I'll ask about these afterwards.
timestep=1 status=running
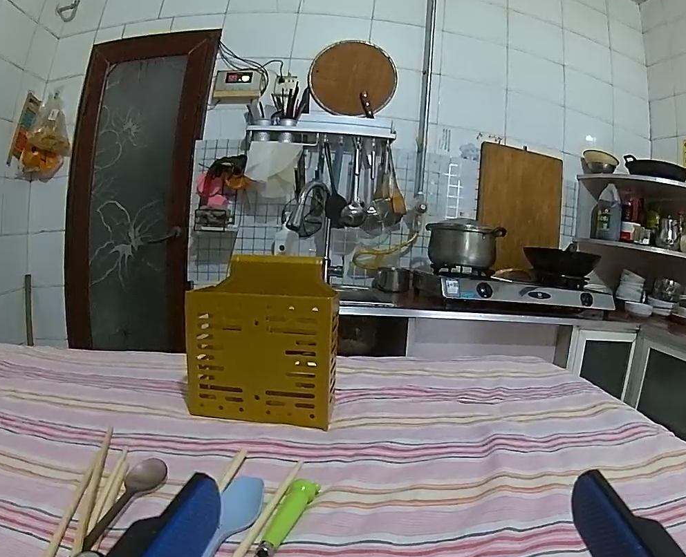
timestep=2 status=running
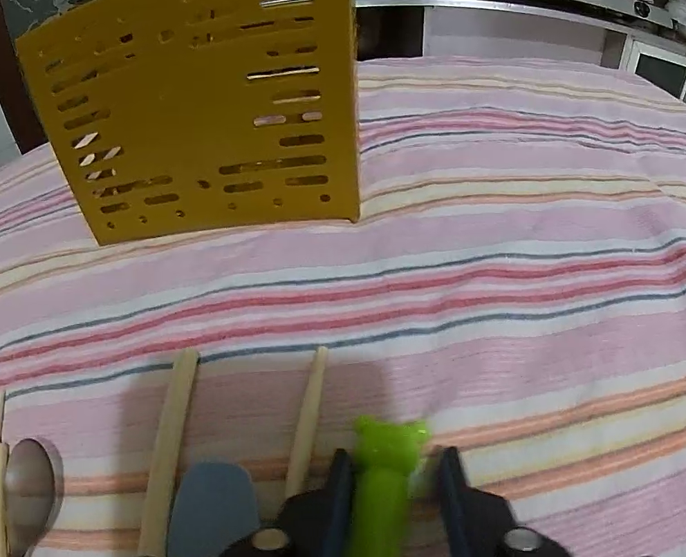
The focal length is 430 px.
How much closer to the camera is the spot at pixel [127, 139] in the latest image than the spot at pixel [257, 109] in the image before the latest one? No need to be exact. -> 147 cm
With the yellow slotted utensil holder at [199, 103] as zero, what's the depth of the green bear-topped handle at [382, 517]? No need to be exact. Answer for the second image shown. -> Approx. -7 cm
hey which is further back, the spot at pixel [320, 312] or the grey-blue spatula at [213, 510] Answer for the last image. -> The spot at pixel [320, 312]
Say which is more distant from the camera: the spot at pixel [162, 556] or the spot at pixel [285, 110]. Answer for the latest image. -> The spot at pixel [285, 110]
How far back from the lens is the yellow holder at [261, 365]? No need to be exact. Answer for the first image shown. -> Approx. 41 cm
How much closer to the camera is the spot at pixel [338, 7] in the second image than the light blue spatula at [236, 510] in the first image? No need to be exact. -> 11 cm
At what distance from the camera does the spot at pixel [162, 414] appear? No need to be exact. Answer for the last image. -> Approx. 13 cm
